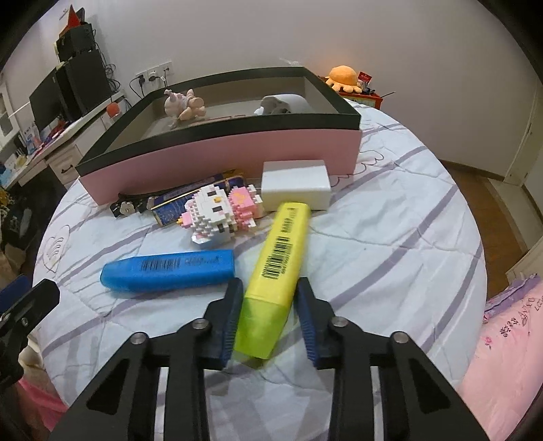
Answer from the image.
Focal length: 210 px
> Before grasping, the arm should get the blue highlighter at (x=168, y=269) into the image centre. Should the camera yaw left or right?
left
> A lid slides in horizontally and hides the blue highlighter at (x=168, y=269) only after hiding the white rectangular block at (x=296, y=184). From which side of the image does it enter: right or left?
right
